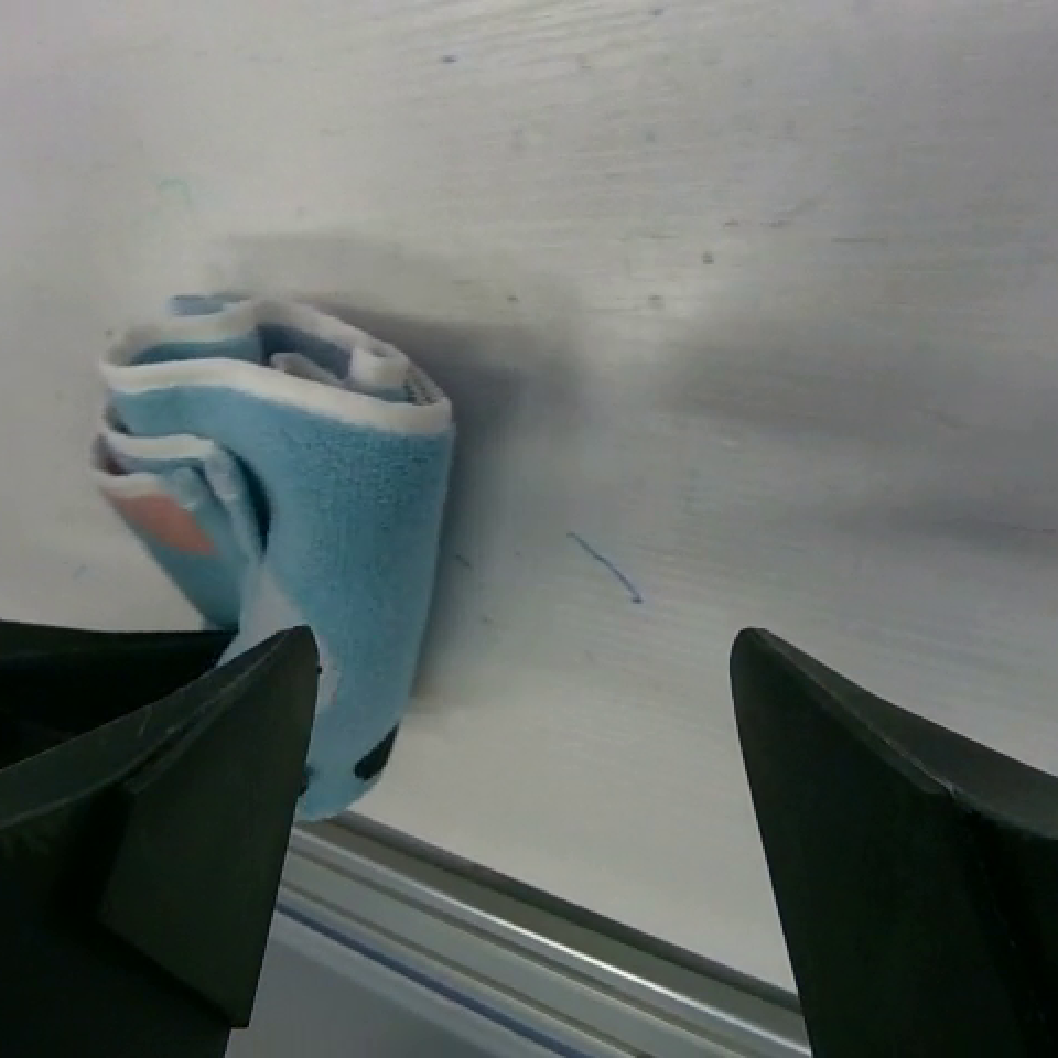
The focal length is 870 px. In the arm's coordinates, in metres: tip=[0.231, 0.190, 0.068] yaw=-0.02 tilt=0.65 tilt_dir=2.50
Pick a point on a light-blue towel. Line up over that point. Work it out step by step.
Light-blue towel: at (276, 446)
Spot straight below the gripper: (669, 508)
Gap right in the picture ≈ -0.064 m
Gap up in the picture ≈ 0.020 m
Picture right, in the arm's axes = (cos(yaw), sin(yaw)) = (cos(-0.02), sin(-0.02)) = (1.000, -0.020)
Picture up, in the arm's axes = (-sin(yaw), cos(yaw)) = (0.020, 1.000)
Move = gap right × picture right + gap up × picture up = -0.064 × (1.000, -0.020) + 0.020 × (0.020, 1.000) = (-0.064, 0.021) m
Goal = tip + move = (0.231, 0.190) + (-0.064, 0.021) = (0.167, 0.211) m
Distance to move = √((-0.064)² + 0.021²) = 0.067 m
Lined up to begin with (within 0.02 m)? 0.067 ≥ 0.02, so no
